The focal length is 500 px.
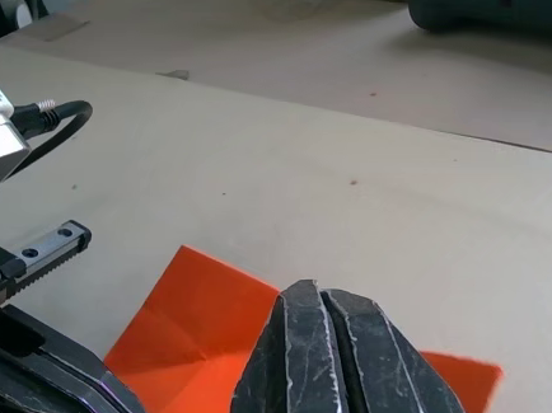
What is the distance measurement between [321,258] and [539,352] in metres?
0.097

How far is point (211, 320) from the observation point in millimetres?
199

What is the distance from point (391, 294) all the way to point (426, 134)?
118 mm

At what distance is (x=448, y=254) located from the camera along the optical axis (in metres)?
0.214

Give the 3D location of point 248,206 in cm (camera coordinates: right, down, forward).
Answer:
(-1.4, 0.0, 26.9)

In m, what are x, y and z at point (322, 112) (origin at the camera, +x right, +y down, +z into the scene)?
(0.030, -0.060, 0.327)

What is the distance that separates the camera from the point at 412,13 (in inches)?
14.77

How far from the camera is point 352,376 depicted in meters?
0.066

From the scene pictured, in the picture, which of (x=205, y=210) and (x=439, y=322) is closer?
(x=439, y=322)

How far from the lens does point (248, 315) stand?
0.630ft

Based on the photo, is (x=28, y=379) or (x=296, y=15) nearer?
(x=28, y=379)

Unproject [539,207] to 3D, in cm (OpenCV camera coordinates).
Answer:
(12.0, 0.1, 22.3)

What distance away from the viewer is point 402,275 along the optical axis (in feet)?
0.690

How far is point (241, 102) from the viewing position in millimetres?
361

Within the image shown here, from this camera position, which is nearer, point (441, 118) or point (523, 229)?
point (523, 229)

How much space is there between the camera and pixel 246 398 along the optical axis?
6.5cm

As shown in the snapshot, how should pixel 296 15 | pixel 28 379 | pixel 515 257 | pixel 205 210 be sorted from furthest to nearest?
pixel 296 15 > pixel 205 210 > pixel 515 257 > pixel 28 379

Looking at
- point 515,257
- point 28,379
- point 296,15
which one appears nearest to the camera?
point 28,379

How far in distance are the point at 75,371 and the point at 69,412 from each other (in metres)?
0.014

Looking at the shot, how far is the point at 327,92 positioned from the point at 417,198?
0.130m

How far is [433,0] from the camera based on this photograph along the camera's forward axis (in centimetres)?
35.7

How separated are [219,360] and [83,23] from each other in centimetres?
55.3

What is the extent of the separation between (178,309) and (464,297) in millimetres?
116
